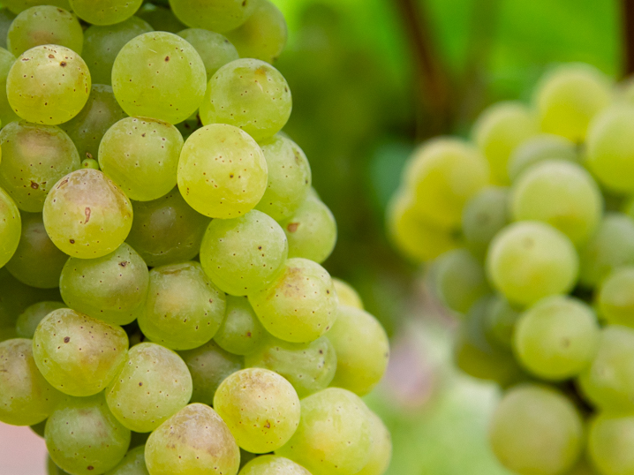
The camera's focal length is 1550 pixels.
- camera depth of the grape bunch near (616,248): 23.5 centimetres
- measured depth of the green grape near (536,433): 22.9 centimetres
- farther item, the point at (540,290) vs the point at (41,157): the point at (540,290)
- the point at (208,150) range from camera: 17.3 centimetres
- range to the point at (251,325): 18.1 centimetres
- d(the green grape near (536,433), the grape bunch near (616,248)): 3.1 centimetres
